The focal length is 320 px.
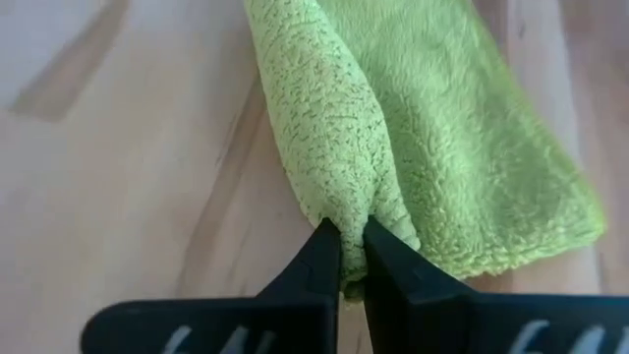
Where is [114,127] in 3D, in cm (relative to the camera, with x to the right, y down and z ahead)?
(-7.1, -1.8, 10.9)

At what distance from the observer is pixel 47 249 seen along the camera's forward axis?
3.69 inches

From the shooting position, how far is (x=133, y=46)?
0.403ft

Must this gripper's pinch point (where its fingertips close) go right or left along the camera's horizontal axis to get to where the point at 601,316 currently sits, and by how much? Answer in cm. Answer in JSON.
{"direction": "right", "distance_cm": 2.1}

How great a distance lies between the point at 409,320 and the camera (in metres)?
0.053

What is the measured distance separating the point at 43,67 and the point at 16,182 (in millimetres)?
48

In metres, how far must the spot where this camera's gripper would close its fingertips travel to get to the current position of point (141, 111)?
0.085

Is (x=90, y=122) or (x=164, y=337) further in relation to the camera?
(x=90, y=122)

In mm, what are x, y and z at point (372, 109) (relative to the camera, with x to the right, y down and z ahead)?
(18, -23, 108)

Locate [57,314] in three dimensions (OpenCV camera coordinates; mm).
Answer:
(-72, 37, 87)

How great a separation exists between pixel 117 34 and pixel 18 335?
0.351 feet

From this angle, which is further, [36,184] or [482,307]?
[36,184]

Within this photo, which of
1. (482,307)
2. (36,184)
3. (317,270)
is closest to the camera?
(482,307)

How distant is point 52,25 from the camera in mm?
129

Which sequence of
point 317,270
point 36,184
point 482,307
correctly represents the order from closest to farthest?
point 482,307
point 317,270
point 36,184

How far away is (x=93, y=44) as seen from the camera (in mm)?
124

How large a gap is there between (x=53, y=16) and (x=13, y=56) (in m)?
0.023

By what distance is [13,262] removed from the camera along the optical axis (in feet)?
0.302

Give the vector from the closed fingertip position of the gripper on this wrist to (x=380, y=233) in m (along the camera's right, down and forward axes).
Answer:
(0.007, -0.003, -0.019)

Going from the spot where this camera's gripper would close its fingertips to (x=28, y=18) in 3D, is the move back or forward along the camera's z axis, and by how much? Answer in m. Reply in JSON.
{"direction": "forward", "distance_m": 0.021}

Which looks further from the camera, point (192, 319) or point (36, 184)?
point (36, 184)

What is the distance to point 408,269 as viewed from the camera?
69mm

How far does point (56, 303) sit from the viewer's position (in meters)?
0.088

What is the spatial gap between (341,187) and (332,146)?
0.045 ft

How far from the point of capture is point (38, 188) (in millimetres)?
101
